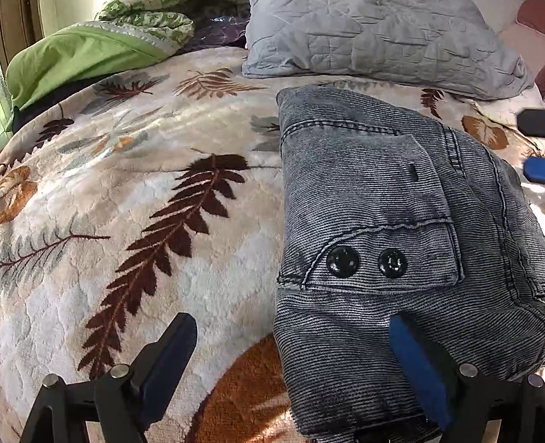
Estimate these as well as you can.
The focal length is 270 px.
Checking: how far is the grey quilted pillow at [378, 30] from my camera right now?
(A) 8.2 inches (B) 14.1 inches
B
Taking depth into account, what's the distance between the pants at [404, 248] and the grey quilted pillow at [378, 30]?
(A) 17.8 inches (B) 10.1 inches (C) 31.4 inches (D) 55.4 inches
A
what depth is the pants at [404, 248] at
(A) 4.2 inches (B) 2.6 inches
A
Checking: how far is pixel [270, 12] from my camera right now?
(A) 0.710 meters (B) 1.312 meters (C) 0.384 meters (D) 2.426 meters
C
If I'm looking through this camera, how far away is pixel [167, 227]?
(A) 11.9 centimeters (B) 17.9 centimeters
B
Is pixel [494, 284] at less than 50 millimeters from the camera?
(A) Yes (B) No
B
